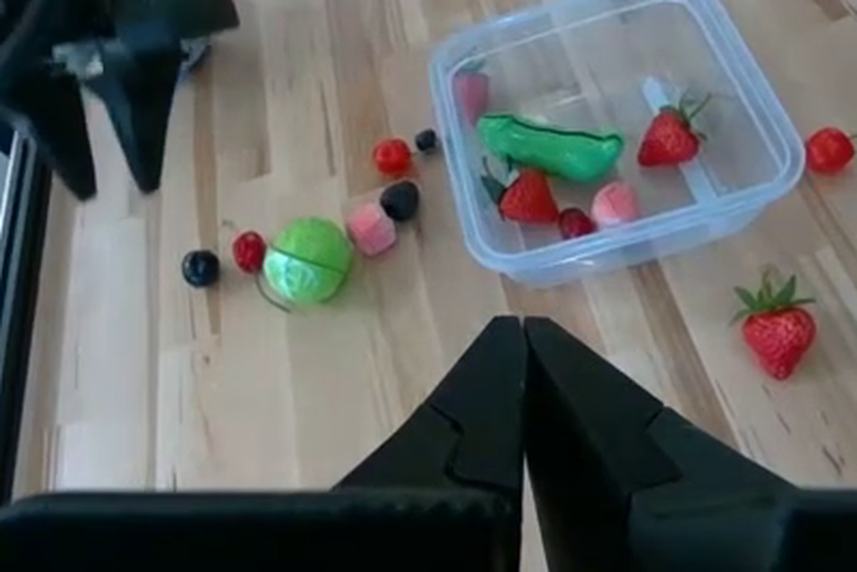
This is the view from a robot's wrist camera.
If the green pod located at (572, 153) and the green ball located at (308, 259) are sorted by x with reverse=True, which ends up last, the green ball or the green pod?
=> the green ball
If the photo were a map with north at the top, would the small red cherry located at (389, 151) be north of the green ball?
=> yes
To nest the strawberry located at (776, 321) onto the green pod, which horizontal direction must the strawberry located at (776, 321) move as the camera sees it: left or right?
=> left
After turning this image a quarter turn clockwise, is the green ball below or above the strawberry located at (776, 321)?
=> above
In a NumPy image array indexed as img[row, col] with row 0 at the top, is the row index of the green pod larger than that of the green ball?
=> no
